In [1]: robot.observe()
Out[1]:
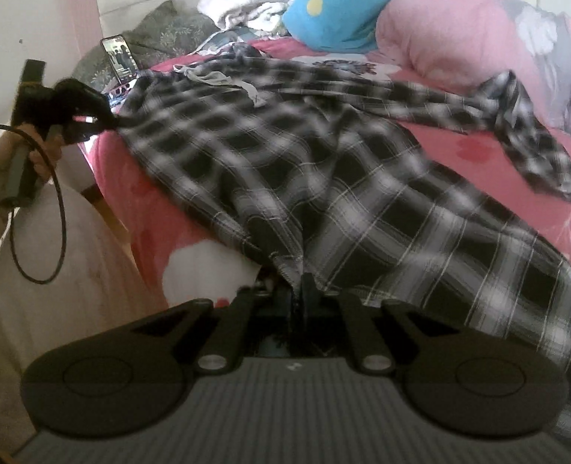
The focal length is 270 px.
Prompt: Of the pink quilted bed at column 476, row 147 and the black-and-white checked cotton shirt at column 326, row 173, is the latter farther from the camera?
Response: no

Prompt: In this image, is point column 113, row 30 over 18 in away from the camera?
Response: yes

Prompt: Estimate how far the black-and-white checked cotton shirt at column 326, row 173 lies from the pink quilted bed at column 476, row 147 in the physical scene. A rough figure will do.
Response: 9 in

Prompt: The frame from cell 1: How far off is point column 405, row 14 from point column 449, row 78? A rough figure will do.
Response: 6 in

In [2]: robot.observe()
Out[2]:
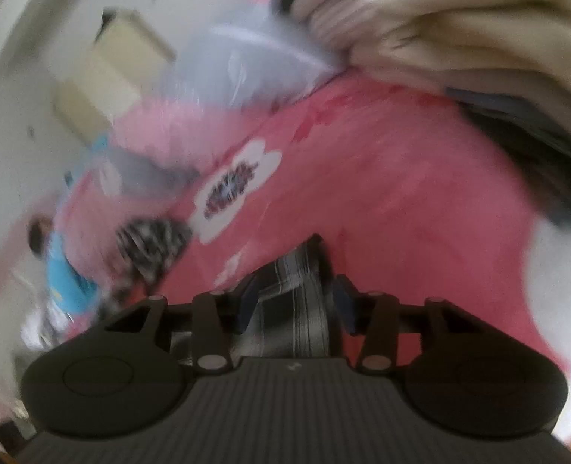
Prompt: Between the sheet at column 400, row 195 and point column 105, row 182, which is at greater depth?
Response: point column 105, row 182

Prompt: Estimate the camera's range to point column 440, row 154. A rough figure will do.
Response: 8 in

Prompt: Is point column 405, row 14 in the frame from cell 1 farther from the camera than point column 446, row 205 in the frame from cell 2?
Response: yes

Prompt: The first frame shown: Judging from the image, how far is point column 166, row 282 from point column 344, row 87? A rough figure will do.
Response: 13 in

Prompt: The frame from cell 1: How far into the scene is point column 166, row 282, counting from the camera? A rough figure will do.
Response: 8 in

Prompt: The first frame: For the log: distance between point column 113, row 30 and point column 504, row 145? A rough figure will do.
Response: 42 in

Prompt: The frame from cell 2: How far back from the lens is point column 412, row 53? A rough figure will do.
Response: 6 in

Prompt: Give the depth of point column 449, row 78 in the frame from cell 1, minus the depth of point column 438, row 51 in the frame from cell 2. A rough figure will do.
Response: 11 in

